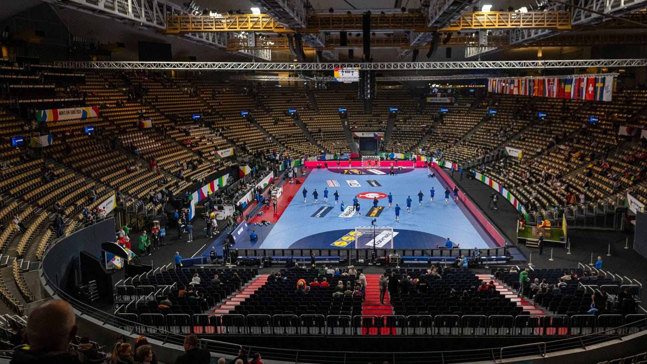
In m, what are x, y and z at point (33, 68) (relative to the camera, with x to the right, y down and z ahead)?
(-18.22, -7.15, 31.89)

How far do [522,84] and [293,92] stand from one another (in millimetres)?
31665

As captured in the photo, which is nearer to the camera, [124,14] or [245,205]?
[124,14]

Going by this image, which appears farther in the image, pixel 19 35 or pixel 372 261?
pixel 19 35

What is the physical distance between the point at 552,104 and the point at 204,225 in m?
33.0

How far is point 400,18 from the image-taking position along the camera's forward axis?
76.6ft

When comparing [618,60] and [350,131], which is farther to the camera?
[350,131]

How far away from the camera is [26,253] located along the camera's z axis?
17288 mm

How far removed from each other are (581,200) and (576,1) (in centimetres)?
1018

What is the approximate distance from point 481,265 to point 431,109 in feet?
138

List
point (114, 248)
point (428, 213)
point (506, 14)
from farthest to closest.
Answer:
point (428, 213) → point (506, 14) → point (114, 248)

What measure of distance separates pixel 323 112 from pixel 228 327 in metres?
50.3

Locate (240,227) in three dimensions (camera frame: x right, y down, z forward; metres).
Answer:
(-4.63, 2.54, 27.68)

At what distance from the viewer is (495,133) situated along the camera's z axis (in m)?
46.9

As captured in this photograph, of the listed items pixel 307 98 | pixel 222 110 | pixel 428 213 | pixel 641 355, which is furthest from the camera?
pixel 307 98

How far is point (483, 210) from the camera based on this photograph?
3004 centimetres

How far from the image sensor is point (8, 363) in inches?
222

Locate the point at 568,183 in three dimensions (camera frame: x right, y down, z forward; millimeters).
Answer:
(14670, 95, 28817)

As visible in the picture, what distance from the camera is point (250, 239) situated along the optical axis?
26420mm

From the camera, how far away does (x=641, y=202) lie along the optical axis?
72.2ft

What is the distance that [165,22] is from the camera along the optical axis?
25.6 m

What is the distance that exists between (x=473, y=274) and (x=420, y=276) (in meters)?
2.95

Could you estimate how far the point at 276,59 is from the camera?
190ft
